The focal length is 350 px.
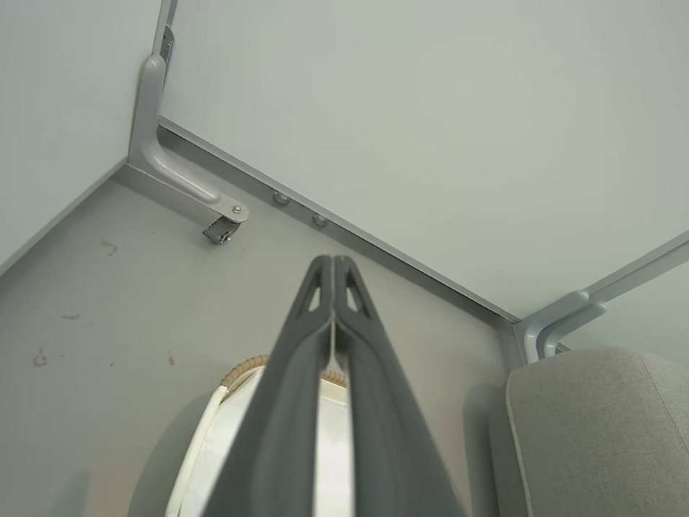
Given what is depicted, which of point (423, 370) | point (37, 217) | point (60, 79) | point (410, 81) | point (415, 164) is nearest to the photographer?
point (60, 79)

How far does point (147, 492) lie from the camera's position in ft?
1.250

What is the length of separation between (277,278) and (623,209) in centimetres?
64.0

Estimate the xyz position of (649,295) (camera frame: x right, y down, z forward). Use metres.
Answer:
(0.668, 0.081, 0.782)

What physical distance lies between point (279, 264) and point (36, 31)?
48.7 cm

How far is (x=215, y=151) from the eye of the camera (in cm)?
64.5

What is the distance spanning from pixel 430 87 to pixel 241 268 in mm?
431

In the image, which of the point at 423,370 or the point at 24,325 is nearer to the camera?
the point at 24,325

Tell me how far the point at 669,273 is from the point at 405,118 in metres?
0.651

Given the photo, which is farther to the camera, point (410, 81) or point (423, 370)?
point (423, 370)

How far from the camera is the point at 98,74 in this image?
0.337 metres

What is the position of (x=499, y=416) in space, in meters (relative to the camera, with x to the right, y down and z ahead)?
(0.273, 0.277, 0.633)

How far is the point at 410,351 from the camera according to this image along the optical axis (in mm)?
727

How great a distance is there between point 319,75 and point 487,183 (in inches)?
13.63

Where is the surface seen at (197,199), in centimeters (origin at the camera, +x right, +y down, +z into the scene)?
(-24.1, -9.8, 55.7)

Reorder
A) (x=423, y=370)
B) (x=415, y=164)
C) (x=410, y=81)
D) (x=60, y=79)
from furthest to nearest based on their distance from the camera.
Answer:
(x=423, y=370), (x=415, y=164), (x=410, y=81), (x=60, y=79)

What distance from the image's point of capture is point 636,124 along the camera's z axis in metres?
0.535

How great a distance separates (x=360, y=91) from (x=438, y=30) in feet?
0.441

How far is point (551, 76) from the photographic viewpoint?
19.68 inches

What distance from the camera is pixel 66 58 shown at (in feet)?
0.920

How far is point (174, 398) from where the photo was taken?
0.450 m

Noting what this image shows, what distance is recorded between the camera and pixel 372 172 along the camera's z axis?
64.2cm

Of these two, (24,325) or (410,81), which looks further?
(410,81)
